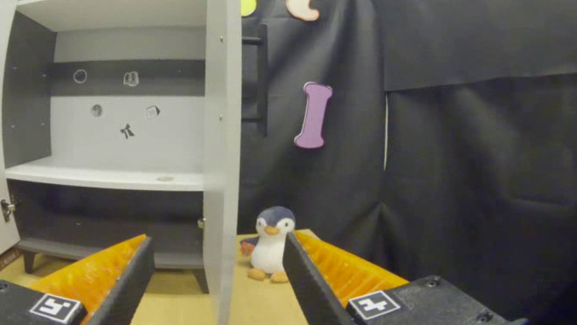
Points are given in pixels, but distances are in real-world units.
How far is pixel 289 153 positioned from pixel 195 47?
1.983 ft

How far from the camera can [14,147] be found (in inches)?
15.93

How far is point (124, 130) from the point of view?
70.3 cm

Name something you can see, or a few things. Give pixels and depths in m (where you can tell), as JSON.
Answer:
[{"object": "booth wall", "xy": [474, 116]}, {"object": "cabinet", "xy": [115, 73], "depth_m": 0.644}, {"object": "toy penguin", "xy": [272, 242], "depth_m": 0.775}]

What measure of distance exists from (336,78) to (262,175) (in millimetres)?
563

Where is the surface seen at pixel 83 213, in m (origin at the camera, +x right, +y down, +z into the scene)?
(-0.661, 0.222, 0.704)

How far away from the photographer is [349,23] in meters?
1.07

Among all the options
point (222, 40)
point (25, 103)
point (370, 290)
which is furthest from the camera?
point (25, 103)

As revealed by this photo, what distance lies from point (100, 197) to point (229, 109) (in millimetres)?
773

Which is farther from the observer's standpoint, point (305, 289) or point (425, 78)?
point (425, 78)

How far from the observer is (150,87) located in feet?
2.29

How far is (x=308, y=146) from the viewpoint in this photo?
1.14 metres

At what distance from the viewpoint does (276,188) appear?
1.15 metres

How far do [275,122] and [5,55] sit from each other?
94.9 cm

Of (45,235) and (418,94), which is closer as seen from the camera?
(45,235)

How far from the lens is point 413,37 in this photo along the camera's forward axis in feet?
3.07

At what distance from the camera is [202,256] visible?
0.64 metres

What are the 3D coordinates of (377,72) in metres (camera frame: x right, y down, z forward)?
(0.421, -0.433, 1.124)
